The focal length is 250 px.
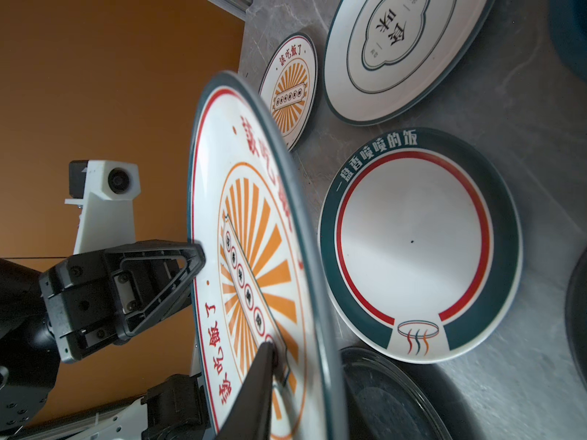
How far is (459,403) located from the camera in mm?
183

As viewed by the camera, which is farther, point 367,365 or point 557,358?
point 367,365

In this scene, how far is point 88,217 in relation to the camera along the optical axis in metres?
0.20

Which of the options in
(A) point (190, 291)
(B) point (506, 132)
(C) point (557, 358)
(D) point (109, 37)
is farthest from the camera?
(D) point (109, 37)

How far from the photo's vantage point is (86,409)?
2.067 ft

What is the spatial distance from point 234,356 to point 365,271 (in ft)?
0.48

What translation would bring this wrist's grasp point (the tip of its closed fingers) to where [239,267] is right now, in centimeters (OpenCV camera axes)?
(-3.1, -2.3, 4.7)

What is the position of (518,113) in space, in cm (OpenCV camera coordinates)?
(15.0, -6.7, 16.2)

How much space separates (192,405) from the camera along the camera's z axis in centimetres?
40.5

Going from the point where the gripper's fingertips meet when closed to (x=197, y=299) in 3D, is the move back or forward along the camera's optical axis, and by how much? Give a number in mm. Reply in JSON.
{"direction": "forward", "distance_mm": 101}

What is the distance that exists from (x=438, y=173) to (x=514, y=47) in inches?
3.51

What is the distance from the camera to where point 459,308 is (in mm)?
177

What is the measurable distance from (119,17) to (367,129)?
579 mm

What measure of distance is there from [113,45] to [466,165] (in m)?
0.67

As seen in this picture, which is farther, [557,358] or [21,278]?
[21,278]

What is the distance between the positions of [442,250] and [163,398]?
45.0 centimetres

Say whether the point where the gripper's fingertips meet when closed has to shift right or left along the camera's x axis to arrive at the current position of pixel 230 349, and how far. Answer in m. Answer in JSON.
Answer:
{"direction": "left", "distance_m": 0.040}

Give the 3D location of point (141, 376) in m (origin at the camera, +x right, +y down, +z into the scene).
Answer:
(-0.412, 0.397, 0.685)

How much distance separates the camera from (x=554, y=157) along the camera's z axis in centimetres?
14.8

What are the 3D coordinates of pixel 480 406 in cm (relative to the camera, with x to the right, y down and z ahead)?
(12.8, 11.9, 17.2)

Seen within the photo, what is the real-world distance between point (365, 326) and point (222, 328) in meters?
0.14

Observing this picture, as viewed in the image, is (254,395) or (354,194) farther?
(354,194)

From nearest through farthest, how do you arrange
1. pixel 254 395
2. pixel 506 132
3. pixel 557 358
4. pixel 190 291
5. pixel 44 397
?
1. pixel 254 395
2. pixel 557 358
3. pixel 506 132
4. pixel 190 291
5. pixel 44 397

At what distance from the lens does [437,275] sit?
7.74 inches

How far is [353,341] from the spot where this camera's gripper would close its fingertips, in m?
0.20

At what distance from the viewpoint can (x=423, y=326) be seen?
198 millimetres

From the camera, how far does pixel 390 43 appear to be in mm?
241
